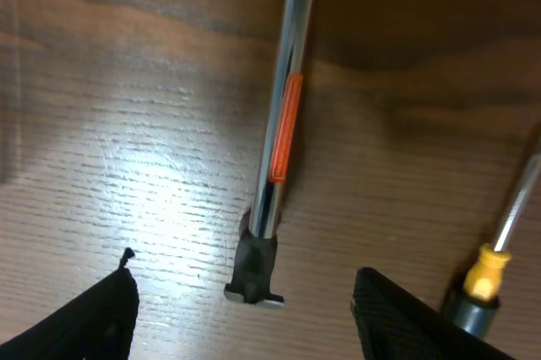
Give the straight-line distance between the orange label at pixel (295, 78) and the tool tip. 2.6 inches
